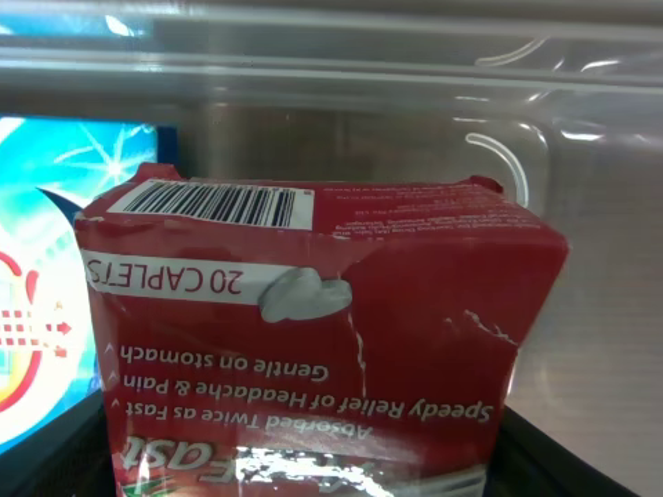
The distance between the lens and the surface at (286, 189) is eight centimetres.
The distance between the lens and the surface at (626, 329) is seventeen centimetres.
The distance between the lens and the surface at (562, 332) is seventeen centimetres.
The distance between the lens and the surface at (287, 380) is six centimetres.
